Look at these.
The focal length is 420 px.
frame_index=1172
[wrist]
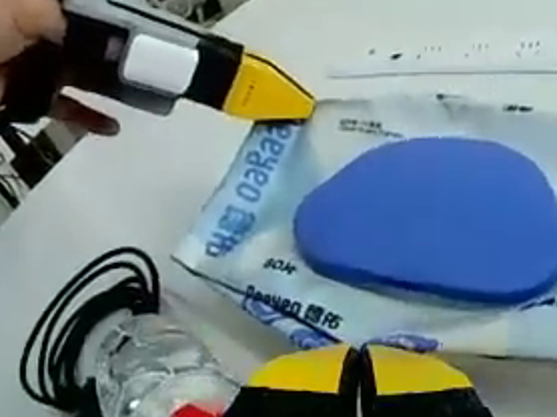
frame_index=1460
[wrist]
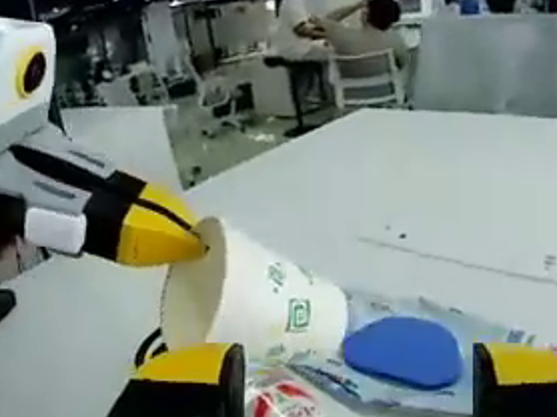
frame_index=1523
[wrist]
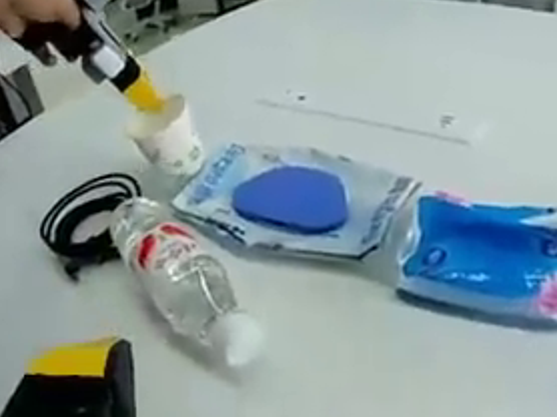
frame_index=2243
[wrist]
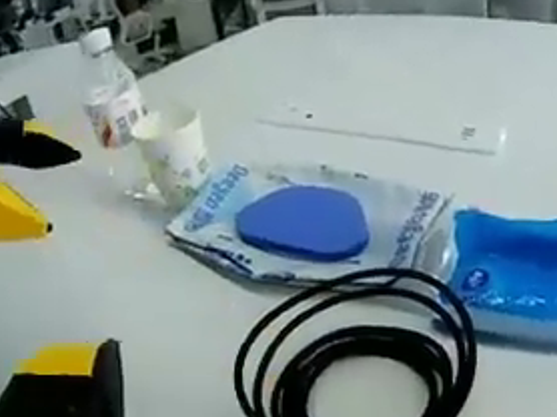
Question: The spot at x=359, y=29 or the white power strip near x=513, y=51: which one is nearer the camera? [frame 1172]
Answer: The white power strip near x=513, y=51

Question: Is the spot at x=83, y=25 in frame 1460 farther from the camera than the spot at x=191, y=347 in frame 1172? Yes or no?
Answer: Yes

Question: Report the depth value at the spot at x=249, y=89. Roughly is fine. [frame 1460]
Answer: Approx. 4.84 meters

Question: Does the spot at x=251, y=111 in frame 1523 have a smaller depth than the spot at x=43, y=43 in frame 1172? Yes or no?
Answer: No

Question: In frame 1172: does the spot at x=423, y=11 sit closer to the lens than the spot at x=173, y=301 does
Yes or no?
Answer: No

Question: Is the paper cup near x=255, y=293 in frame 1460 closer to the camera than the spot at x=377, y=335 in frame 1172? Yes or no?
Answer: No

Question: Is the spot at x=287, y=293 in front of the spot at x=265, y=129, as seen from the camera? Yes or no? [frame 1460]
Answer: Yes

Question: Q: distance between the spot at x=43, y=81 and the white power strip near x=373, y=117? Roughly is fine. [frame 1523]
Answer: Approx. 2.03 meters

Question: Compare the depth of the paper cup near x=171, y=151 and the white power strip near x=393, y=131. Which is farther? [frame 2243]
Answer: The white power strip

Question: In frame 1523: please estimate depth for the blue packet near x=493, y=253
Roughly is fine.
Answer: Approx. 0.28 meters

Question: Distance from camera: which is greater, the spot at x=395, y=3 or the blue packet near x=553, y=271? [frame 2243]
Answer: The spot at x=395, y=3

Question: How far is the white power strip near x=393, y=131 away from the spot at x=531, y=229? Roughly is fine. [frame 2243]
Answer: Approx. 0.25 meters

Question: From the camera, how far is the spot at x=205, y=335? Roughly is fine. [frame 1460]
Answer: Approx. 0.19 meters

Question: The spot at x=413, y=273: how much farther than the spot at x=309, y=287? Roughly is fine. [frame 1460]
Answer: Approx. 0.26 meters

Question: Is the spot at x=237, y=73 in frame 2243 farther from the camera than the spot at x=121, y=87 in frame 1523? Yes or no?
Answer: Yes

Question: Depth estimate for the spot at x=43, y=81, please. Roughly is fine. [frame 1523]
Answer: Approx. 1.92 meters

